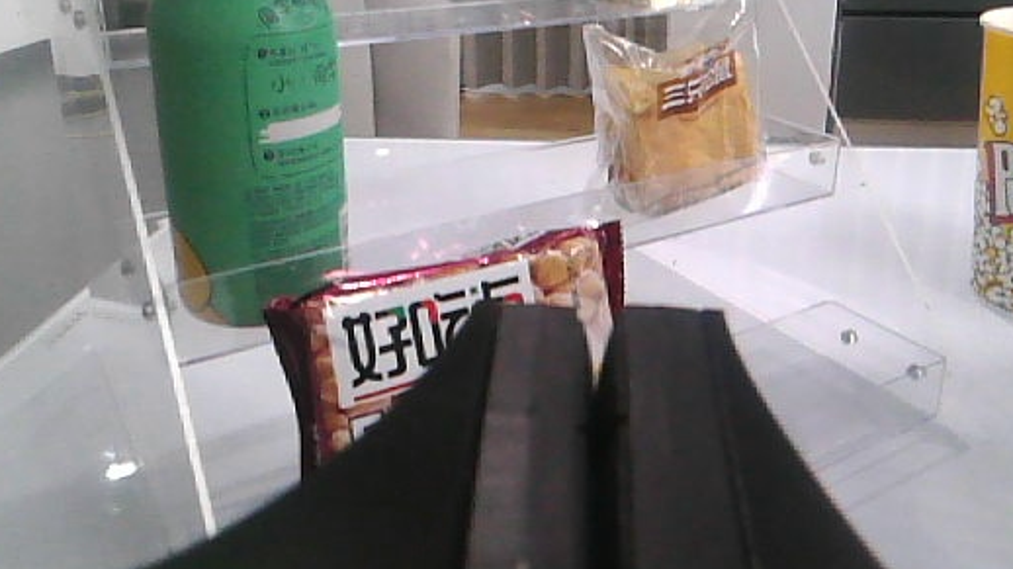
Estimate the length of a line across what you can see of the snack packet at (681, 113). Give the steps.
Real size ~ 8.5 cm
Opposite edges: (594, 122), (756, 106)
Apparent size = sqrt((756 - 594)**2 + (122 - 106)**2) = 163 px
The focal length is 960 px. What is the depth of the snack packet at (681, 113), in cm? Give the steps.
Depth = focal length * real size / apparent size = 960 * 8.5 / 163 = 50.1 cm
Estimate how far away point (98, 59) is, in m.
0.375
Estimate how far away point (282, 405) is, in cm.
49.7
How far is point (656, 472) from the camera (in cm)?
8.2
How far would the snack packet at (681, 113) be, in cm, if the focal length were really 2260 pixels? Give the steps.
Depth = focal length * real size / apparent size = 2260 * 8.5 / 163 = 117.9 cm
